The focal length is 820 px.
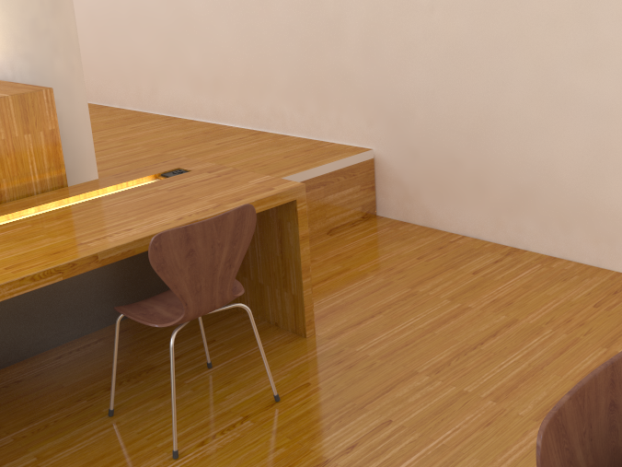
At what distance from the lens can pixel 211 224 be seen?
237cm

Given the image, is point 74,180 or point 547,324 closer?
point 547,324

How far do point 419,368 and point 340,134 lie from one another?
1.97 m

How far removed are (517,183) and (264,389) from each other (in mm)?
1680

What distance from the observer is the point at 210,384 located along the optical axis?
2.86 m

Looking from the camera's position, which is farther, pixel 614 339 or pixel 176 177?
pixel 176 177

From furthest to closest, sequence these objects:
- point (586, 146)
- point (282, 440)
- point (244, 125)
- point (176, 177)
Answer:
point (244, 125)
point (586, 146)
point (176, 177)
point (282, 440)

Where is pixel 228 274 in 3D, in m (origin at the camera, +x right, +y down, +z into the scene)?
(-0.25, 0.12, 2.49)

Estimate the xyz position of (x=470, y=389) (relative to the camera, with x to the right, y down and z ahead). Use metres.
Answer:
(0.53, 0.51, 2.71)

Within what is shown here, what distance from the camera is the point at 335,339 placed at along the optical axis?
10.2ft

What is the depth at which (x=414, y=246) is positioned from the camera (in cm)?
400

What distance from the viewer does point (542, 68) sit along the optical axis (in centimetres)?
354

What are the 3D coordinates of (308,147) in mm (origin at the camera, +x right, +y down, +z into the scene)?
(-13, -474, 4498)

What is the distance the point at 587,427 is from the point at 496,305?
1.93m

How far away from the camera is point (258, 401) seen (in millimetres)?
2734

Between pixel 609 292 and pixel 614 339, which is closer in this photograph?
pixel 614 339

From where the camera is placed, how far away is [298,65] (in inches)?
182

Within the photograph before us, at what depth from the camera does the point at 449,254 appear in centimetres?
387

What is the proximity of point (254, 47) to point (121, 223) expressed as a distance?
245 centimetres

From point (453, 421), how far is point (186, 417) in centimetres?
85

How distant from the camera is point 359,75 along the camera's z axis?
14.1 ft

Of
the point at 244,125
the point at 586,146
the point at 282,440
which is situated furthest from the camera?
the point at 244,125

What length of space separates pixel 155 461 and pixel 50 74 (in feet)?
5.95
